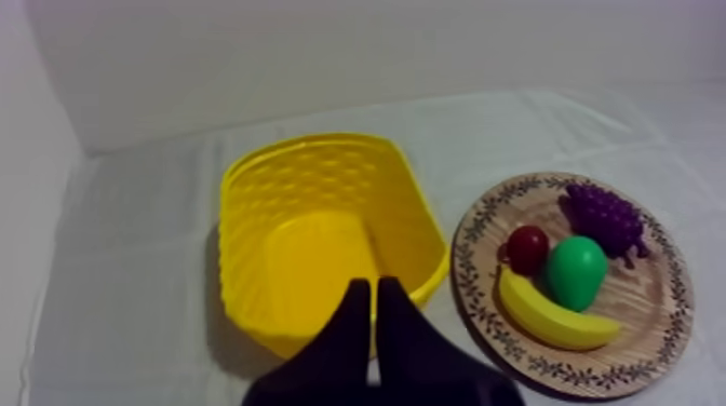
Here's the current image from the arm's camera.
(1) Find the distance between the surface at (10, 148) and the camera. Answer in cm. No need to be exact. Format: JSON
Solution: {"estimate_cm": 40}
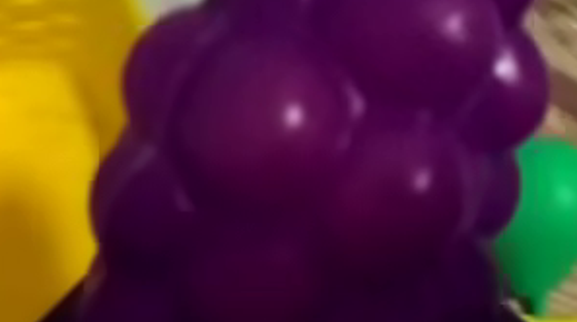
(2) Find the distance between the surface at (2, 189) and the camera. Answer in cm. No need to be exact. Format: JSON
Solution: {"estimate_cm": 39}
